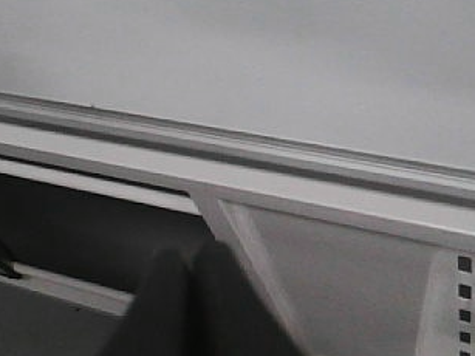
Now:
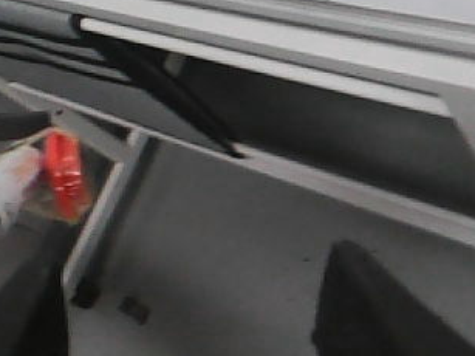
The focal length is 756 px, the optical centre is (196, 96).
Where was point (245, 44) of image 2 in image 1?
[20, 151]
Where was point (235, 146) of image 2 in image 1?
[14, 266]
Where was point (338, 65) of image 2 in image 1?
[103, 169]
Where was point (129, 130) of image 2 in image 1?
out of view
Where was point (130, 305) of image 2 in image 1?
out of view
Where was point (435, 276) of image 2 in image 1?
out of view
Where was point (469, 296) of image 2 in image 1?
out of view
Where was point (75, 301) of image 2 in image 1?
out of view
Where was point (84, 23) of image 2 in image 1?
out of view
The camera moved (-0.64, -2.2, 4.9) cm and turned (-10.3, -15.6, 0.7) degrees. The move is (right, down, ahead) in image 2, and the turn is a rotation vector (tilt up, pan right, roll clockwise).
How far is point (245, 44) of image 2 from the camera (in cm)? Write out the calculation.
Match in image 1: (20, 151)
Lens distortion: small
Corrected for the turn = (20, 151) rotated by (10.3, 15.6, -0.7) degrees = (229, 15)
Shift in y = 15 − 44 = -29 px
Pixels from centre = 15 − 96 = -81 px
Depth = (focal length × move down − pixels from centre × move ahead) ÷ shift = (756 × (-2.2) − (-81) × 4.9) ÷ (-29) = (-1663.2 − (-396.9)) ÷ (-29) = -1266.3 ÷ (-29) = 43.7 cm
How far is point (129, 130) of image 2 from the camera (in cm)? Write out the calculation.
Match in image 1: out of view, so can't triangulate
Depth ≈ 139.0 cm
